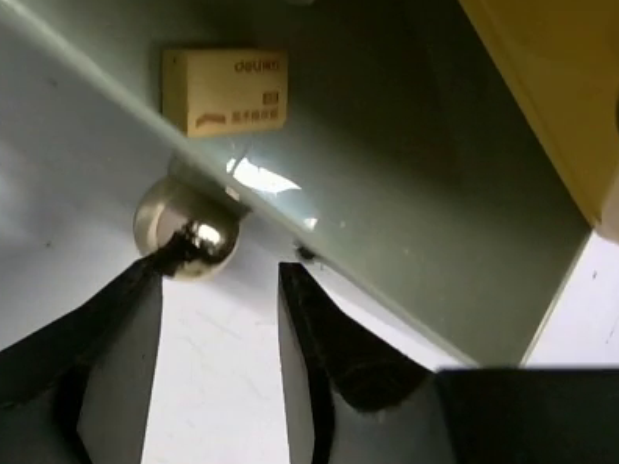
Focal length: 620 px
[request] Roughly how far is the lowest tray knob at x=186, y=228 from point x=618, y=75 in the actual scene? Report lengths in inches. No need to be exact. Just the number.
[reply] 3
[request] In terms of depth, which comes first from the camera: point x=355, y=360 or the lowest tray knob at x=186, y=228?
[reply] point x=355, y=360
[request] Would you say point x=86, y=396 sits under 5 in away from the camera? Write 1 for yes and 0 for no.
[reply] 1
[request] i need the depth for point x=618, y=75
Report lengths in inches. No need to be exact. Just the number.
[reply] 4
